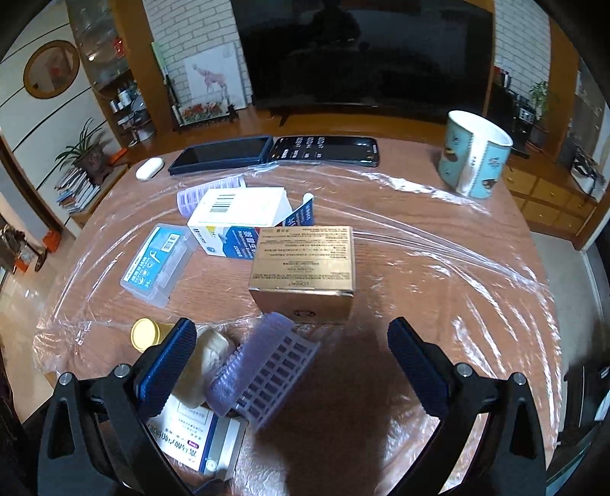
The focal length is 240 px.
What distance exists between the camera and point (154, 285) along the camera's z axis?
0.583ft

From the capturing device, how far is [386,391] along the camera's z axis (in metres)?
0.129

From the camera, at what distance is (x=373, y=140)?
0.287 metres

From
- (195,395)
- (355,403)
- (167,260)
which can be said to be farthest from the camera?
(167,260)

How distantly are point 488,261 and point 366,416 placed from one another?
0.176 meters

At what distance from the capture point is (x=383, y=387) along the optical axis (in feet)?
0.431

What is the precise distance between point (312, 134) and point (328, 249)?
98.0 centimetres

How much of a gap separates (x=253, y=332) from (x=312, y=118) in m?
1.193

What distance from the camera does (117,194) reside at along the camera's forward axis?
0.341 m

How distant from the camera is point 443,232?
193 millimetres

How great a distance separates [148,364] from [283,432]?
0.105 metres

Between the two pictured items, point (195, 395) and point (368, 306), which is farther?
point (368, 306)

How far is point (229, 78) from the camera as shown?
1.181 m

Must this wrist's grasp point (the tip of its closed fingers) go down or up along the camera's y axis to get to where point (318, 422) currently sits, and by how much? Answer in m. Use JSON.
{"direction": "down", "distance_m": 0.072}

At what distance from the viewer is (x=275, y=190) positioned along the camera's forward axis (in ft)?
0.615

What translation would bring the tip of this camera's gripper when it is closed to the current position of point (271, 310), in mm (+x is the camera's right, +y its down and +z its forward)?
(-15, -3, 15)

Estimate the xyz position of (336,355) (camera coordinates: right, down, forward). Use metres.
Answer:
(0.029, 0.068, 0.151)

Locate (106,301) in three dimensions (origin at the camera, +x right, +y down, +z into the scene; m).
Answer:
(-0.217, 0.052, 0.204)

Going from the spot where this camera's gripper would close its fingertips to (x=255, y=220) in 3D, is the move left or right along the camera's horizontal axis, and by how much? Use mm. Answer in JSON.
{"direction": "left", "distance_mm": 30}

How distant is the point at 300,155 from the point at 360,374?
25.5 cm

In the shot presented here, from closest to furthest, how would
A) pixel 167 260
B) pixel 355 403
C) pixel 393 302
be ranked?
pixel 355 403 < pixel 393 302 < pixel 167 260

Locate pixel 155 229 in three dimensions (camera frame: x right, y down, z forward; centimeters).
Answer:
(-14.8, -3.0, 21.8)

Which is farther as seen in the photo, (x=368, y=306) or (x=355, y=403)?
(x=368, y=306)

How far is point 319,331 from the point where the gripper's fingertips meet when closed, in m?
0.041

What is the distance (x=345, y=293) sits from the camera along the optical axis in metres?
0.117

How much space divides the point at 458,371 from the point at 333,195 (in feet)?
0.681

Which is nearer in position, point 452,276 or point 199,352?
point 199,352
